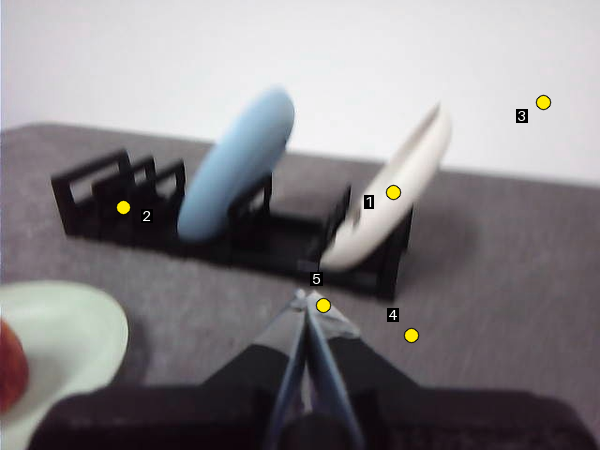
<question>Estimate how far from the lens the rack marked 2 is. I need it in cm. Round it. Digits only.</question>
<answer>52</answer>
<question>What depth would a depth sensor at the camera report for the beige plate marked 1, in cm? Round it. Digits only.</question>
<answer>30</answer>
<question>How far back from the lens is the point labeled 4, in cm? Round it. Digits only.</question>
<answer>37</answer>
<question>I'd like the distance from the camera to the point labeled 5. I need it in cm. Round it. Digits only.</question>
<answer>12</answer>
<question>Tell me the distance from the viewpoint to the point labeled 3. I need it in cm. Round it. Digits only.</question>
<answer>67</answer>
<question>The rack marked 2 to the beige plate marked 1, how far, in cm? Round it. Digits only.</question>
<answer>36</answer>
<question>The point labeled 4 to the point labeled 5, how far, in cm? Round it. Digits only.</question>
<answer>28</answer>
